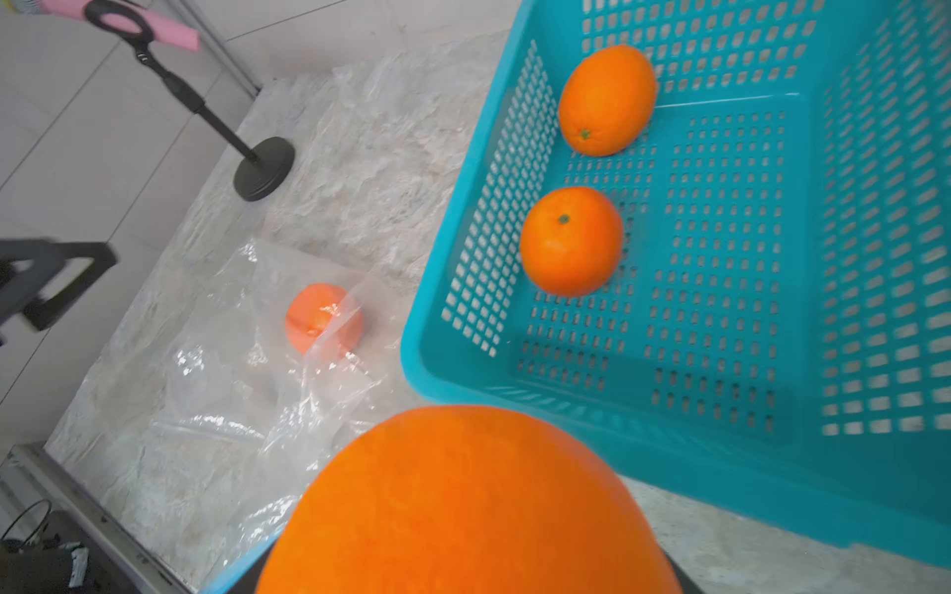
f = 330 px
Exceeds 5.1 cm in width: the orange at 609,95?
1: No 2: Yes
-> 2
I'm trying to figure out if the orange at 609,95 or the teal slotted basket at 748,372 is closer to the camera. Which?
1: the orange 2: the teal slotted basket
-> 2
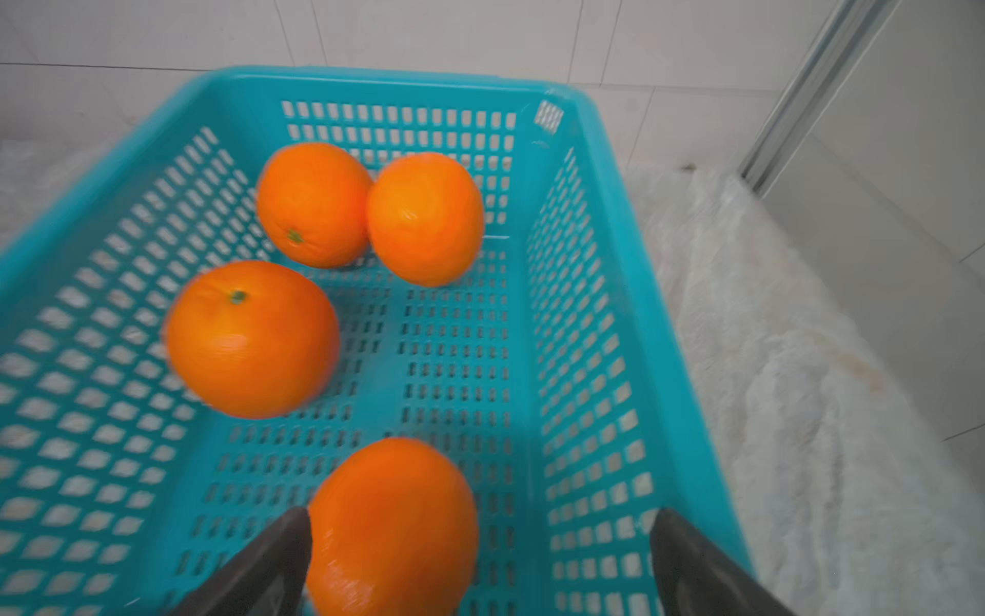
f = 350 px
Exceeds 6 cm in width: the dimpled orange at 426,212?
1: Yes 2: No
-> 1
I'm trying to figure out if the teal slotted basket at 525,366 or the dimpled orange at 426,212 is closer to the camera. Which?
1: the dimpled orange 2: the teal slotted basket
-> 1
